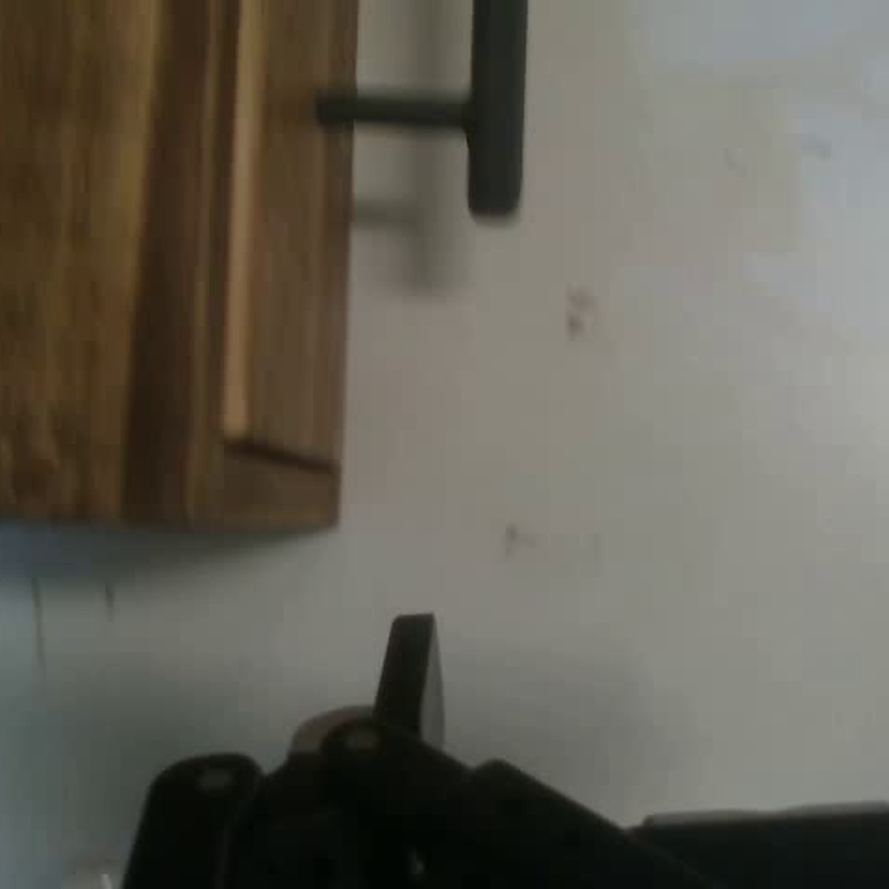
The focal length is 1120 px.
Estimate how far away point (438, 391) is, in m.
0.355
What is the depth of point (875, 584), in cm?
34.1
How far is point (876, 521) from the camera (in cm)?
34.3
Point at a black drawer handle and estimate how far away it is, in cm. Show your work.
Pixel: (489, 104)
Edge pixels: (315, 103), (523, 110)
Size in pixels = √((523 - 315)² + (110 - 103)²) = 208 px
Physical size ≈ 5.4 cm
Depth = focal length · physical size / size in pixels = 1120 · 5.4 / 208 = 29.1 cm
